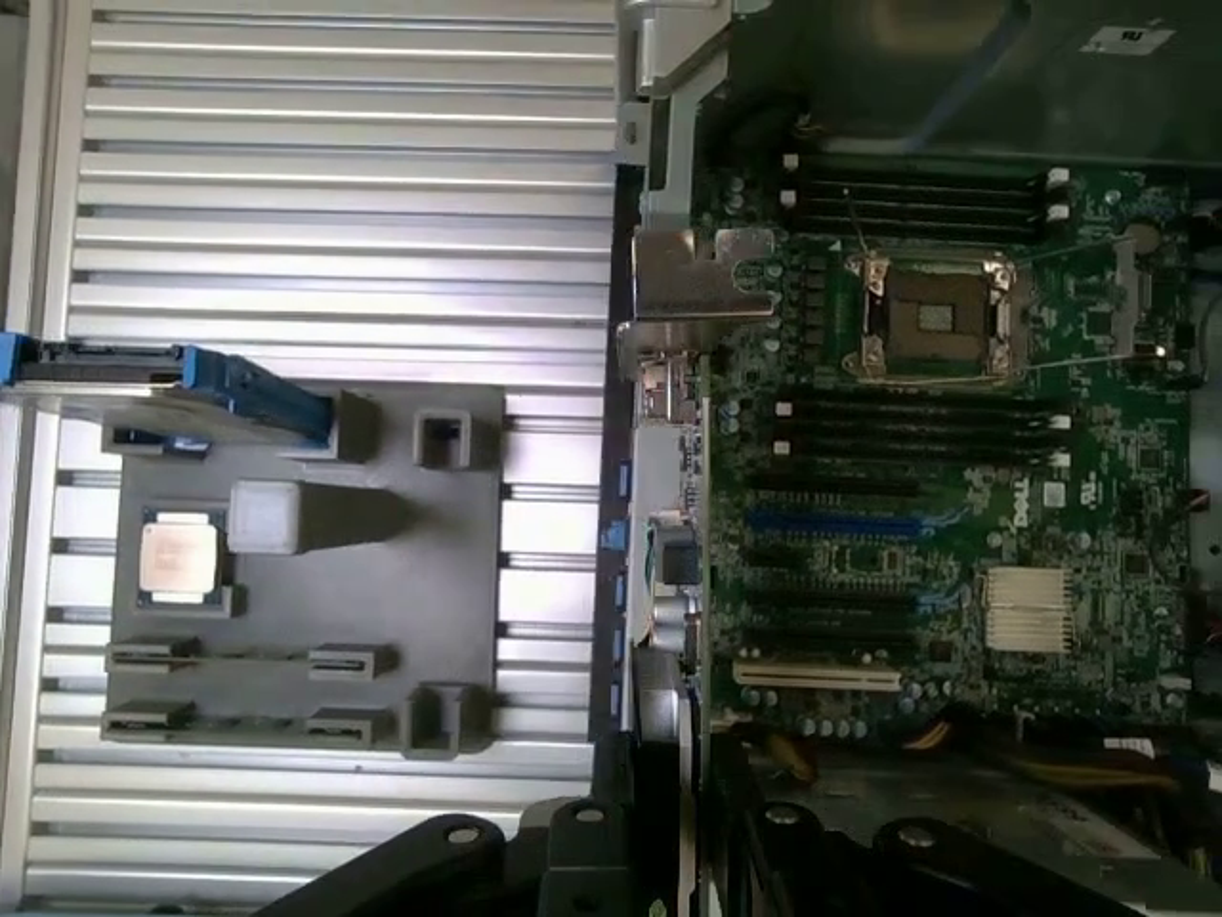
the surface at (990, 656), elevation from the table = 2.2 centimetres
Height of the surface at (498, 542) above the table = 0.0 centimetres
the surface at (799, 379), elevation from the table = 2.3 centimetres
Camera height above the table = 43.4 centimetres
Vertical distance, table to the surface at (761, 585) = 2.1 centimetres
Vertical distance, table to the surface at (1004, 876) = 34.6 centimetres
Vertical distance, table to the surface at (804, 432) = 2.4 centimetres
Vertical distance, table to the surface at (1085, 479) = 2.1 centimetres
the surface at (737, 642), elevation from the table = 2.2 centimetres
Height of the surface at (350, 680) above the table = 2.7 centimetres
